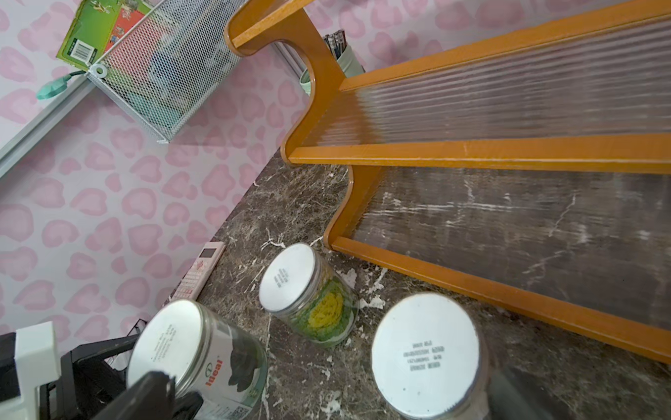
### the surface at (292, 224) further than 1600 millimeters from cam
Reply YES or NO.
NO

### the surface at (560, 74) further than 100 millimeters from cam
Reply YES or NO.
YES

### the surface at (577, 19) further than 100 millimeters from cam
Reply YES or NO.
YES

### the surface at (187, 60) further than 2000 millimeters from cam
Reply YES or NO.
NO

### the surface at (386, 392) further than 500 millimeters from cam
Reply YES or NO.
NO

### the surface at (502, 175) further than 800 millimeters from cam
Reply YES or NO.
NO

